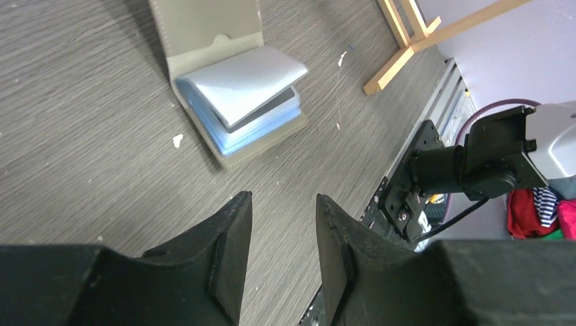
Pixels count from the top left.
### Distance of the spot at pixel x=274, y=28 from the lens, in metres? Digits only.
0.298

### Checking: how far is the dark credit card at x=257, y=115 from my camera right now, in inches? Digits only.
9.4

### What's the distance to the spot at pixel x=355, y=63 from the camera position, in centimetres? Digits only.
37.7

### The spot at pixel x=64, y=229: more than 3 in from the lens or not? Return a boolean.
True

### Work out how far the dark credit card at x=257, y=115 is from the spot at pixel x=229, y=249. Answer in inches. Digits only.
6.3

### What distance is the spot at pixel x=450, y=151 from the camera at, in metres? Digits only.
0.375

